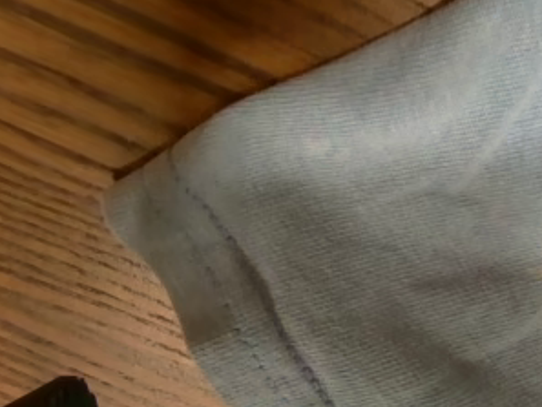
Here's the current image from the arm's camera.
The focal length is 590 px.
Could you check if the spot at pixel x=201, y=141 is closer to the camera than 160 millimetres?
yes
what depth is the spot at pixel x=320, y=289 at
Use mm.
113 millimetres
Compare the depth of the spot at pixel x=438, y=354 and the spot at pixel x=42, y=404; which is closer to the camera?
the spot at pixel x=42, y=404
